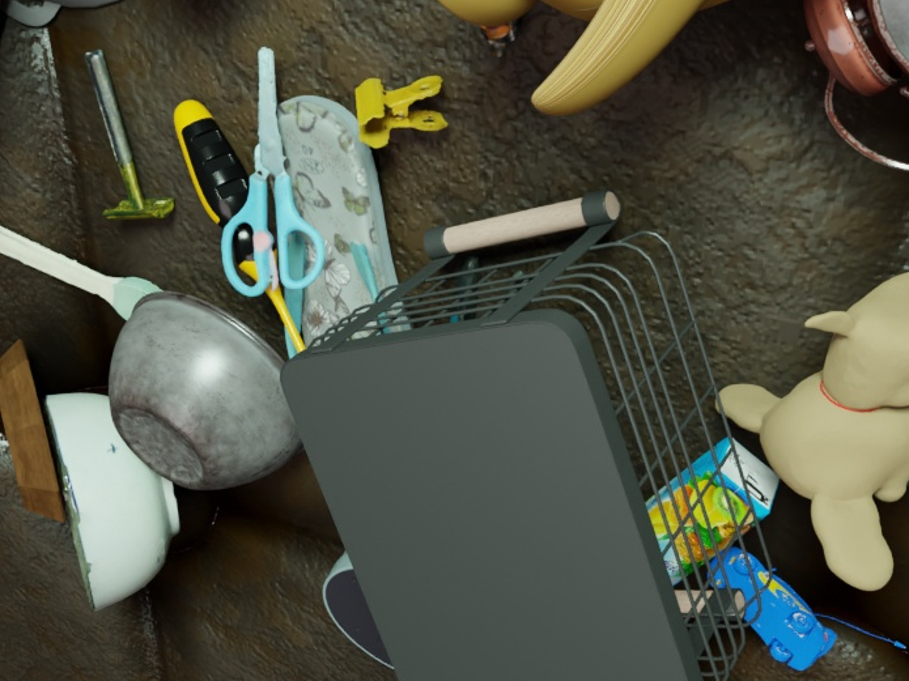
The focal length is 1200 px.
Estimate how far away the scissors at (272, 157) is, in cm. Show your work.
Opposite edges: (260, 48), (321, 273)
Physical size across the view ≈ 12.7 cm
Size in pixels = √((321 - 260)² + (273 - 48)²) = 233 px
Distance from the camera = focal length · physical size / size in pixels = 1200 · 12.7 / 233 = 65.4 cm
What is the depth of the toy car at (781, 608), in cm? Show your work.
Opposite edges: (718, 556), (817, 660)
Physical size across the view ≈ 8.0 cm
Size in pixels = √((817 - 718)² + (660 - 556)²) = 144 px
Distance from the camera = focal length · physical size / size in pixels = 1200 · 8.0 / 144 = 66.7 cm
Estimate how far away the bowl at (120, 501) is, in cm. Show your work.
Opposite edges: (84, 393), (125, 599)
Physical size across the view ≈ 14.8 cm
Size in pixels = √((125 - 84)² + (599 - 393)²) = 210 px
Distance from the camera = focal length · physical size / size in pixels = 1200 · 14.8 / 210 = 84.6 cm
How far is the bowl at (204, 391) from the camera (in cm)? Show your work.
Opposite edges: (200, 299), (200, 491)
Physical size across the view ≈ 12.2 cm
Size in pixels = 491 - 299 = 192 px
Distance from the camera = focal length · physical size / size in pixels = 1200 · 12.2 / 192 = 76.2 cm
